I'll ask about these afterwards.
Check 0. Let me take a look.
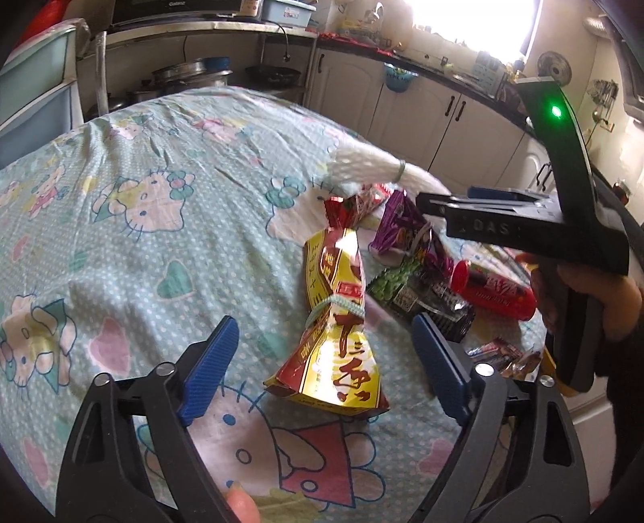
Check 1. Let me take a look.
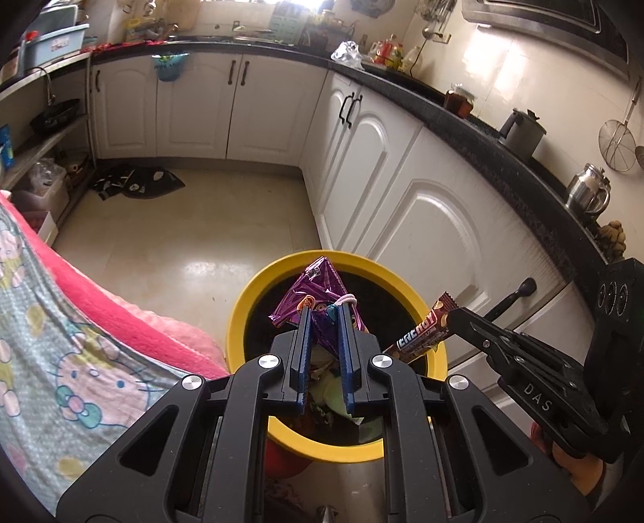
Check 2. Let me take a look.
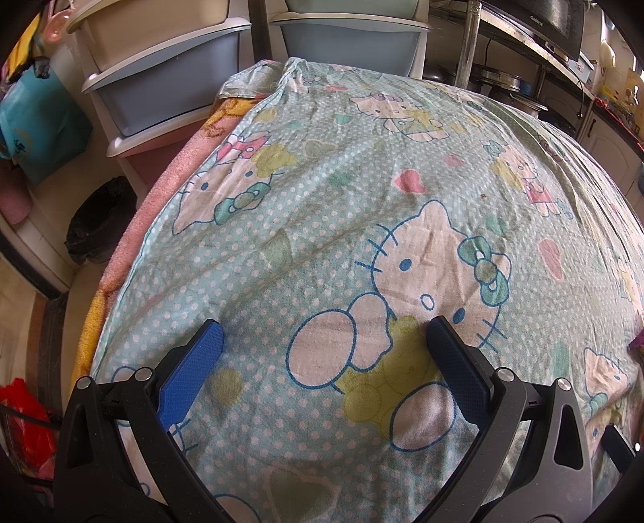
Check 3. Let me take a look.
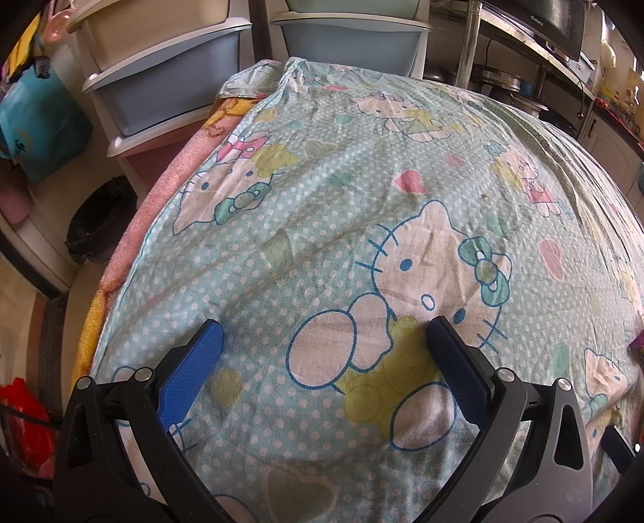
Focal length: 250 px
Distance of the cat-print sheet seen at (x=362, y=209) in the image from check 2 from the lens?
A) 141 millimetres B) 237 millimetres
A

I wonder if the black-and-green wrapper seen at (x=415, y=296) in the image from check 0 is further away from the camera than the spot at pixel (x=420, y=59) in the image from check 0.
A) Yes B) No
B

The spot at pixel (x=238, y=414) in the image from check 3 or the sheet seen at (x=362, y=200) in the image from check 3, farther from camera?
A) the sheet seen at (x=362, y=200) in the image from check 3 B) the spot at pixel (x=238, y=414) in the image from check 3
A

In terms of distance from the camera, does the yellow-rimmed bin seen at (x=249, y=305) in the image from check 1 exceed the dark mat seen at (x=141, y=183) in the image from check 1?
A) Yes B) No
B

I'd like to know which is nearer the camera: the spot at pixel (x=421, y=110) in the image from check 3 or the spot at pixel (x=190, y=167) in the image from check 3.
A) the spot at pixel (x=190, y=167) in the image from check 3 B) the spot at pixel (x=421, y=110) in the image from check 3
A

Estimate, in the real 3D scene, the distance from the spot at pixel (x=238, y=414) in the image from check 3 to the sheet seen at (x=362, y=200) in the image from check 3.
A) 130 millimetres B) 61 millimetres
A

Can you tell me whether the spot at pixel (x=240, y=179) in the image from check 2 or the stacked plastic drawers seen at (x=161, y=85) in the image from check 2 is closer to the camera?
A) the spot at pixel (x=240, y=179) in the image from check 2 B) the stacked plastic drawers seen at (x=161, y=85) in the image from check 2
A

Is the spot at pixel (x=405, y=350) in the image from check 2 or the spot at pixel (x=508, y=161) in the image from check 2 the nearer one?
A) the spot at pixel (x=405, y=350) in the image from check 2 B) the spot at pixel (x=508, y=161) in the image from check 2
A

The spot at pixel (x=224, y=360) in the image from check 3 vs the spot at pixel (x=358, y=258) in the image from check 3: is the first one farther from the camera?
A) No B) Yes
A

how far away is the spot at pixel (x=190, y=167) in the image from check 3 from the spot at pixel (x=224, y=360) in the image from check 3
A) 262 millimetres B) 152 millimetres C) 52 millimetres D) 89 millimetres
B

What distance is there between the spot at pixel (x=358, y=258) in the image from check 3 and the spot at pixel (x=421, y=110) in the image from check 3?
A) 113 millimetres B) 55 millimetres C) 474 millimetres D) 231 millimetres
D

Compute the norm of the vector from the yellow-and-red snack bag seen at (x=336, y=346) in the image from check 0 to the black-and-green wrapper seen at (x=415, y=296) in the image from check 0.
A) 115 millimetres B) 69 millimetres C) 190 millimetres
B

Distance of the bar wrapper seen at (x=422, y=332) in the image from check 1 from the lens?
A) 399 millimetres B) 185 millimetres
B

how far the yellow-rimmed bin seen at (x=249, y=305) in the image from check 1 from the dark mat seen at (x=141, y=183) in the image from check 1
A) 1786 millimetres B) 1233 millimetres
B

